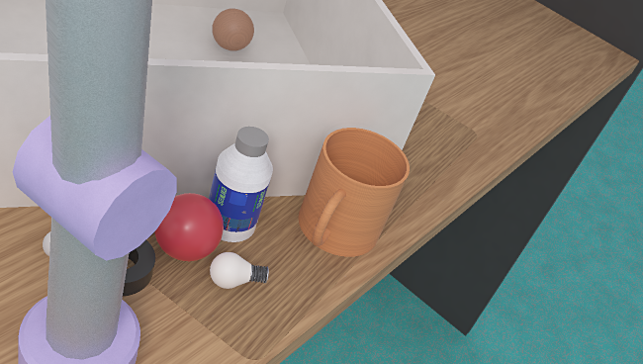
Along the camera's viewing axis, how much farther is the ball near (232, 30) than pixel (37, 292)? Use inches. Number only.

13

Find the distance between the mug near (350, 196) and the camera. Use inches. Number only.

28

What's the camera depth reading for the bottle near (241, 183)? Use inches. Number only.

27

Pixel (42, 45) vs pixel (54, 292): is the first one nearer the camera?

no

In terms of depth, which comes first from the camera: pixel (441, 311) or pixel (306, 10)?

pixel (306, 10)

Determine whether pixel (176, 151) is located at a distance greater than 13 inches from the camera.

yes

